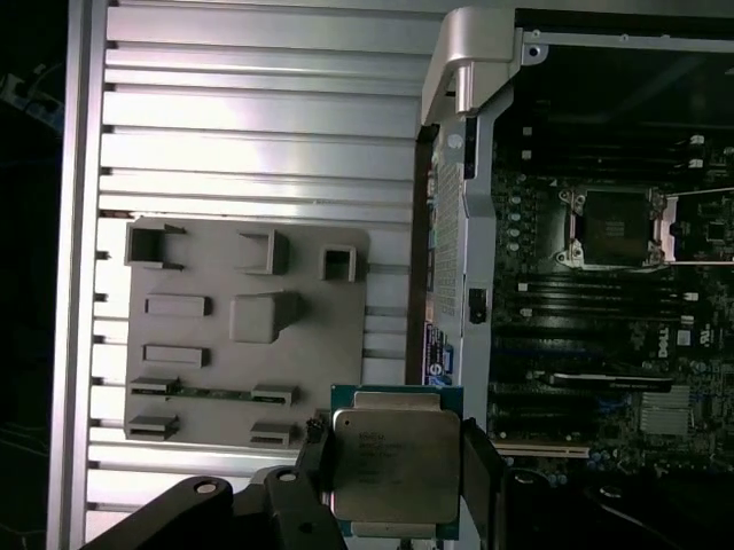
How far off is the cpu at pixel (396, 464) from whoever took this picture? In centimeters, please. 15.0 centimeters
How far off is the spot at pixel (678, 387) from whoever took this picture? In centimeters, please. 39.7 centimeters
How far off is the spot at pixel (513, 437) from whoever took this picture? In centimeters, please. 40.0 centimeters
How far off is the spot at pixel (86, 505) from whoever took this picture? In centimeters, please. 43.1 centimeters
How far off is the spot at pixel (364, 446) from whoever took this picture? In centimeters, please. 15.0 centimeters
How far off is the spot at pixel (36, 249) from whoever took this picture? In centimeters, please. 123.7 centimeters
